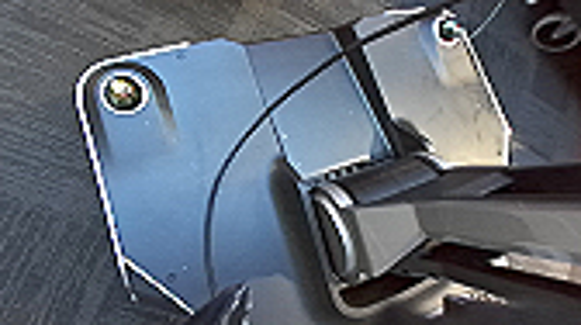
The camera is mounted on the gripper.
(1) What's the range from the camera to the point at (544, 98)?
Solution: The depth is 1089 mm.
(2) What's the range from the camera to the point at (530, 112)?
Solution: The depth is 1057 mm.
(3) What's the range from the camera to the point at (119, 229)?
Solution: The depth is 359 mm.
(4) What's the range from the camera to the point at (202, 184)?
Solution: The depth is 377 mm.
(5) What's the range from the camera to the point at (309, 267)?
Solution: The depth is 394 mm.
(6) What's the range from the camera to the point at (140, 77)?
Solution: The depth is 377 mm.
